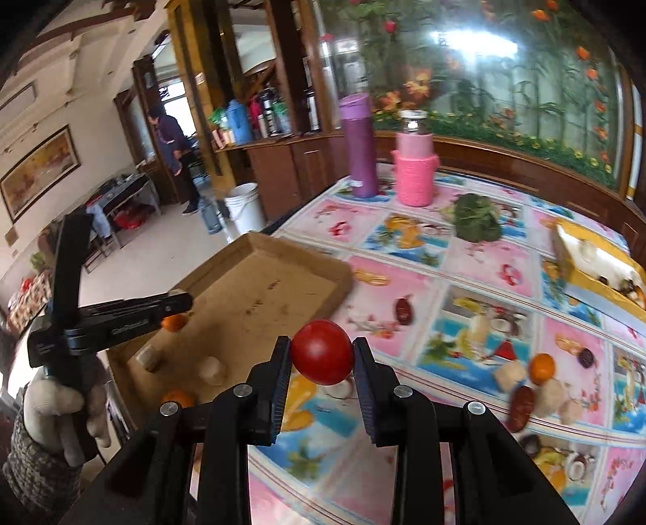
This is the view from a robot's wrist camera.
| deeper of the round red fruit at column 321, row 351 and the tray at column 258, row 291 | the tray |
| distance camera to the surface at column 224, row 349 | 27 centimetres |
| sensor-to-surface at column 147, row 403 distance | 22 centimetres |
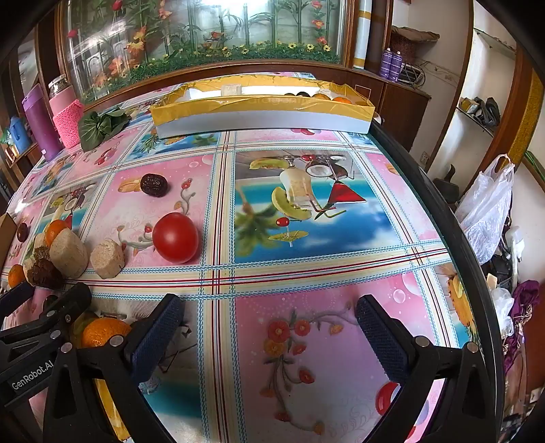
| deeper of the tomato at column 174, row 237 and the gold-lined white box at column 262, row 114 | the gold-lined white box |
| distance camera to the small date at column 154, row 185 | 16 centimetres |
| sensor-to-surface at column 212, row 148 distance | 21 centimetres |
